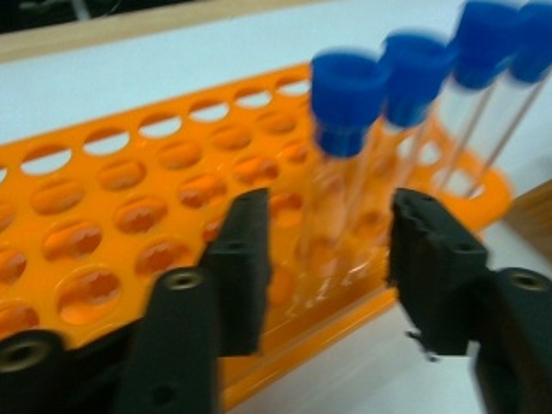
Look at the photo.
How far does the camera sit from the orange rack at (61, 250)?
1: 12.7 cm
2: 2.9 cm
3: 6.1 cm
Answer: 1
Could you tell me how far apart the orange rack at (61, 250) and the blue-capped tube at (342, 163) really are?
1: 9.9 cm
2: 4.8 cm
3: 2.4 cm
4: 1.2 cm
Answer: 1
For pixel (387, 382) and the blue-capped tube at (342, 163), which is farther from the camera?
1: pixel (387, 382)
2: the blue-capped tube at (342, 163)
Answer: 1
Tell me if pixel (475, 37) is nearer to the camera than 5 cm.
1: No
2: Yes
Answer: 1
